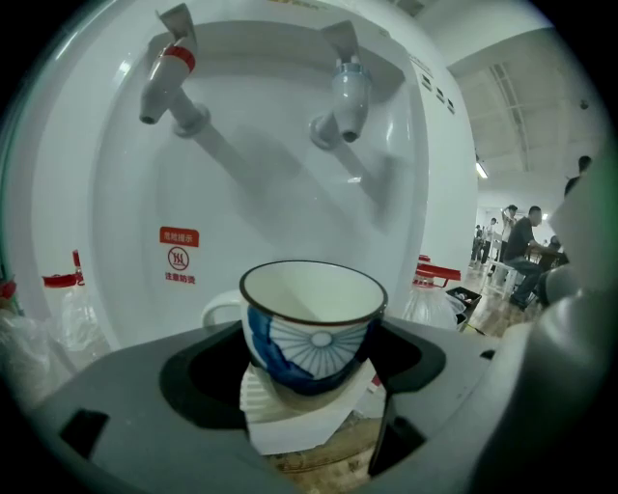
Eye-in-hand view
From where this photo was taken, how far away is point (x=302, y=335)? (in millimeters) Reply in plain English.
The distance between the lens and point (x=302, y=335) is 57 millimeters.
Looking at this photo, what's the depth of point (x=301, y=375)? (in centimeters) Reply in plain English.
The camera sees point (x=301, y=375) at a depth of 6.1 centimeters.
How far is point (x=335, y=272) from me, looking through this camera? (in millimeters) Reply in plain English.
From the viewpoint of this photo, point (x=335, y=272) is 109 millimeters away.
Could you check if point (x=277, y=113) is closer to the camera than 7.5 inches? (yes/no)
Yes
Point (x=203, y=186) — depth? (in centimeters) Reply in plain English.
From where the picture was taken, point (x=203, y=186) is about 8.2 centimeters away.
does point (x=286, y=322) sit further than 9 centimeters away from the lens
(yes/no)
No
